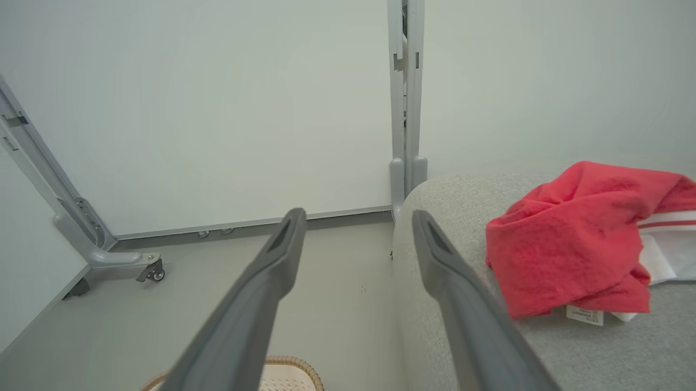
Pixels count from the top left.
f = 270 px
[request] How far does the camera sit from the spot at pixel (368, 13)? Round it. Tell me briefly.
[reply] 57 centimeters from the camera.
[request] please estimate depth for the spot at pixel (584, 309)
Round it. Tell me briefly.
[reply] Somewhere near 19 centimeters.
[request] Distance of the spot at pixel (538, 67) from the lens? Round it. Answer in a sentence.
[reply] I'd say 63 centimeters.
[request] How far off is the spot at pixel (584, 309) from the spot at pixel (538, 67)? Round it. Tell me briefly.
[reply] Approximately 65 centimeters.
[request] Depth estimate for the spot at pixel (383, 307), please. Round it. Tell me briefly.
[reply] About 62 centimeters from the camera.
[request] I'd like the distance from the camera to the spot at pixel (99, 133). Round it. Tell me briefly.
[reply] 69 centimeters, roughly.
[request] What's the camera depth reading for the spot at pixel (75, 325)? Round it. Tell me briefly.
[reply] Roughly 68 centimeters from the viewpoint.
